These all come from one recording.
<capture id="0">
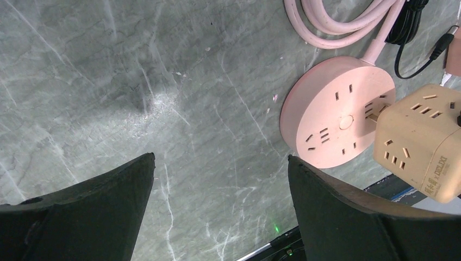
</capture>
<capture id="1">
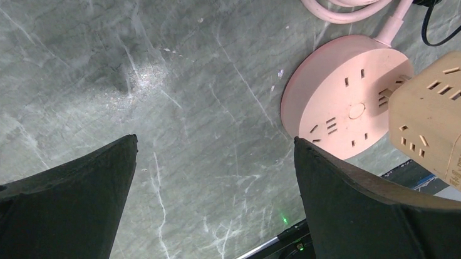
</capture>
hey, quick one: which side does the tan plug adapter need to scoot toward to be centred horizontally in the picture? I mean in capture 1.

left

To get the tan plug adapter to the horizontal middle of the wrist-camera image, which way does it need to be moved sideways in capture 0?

left

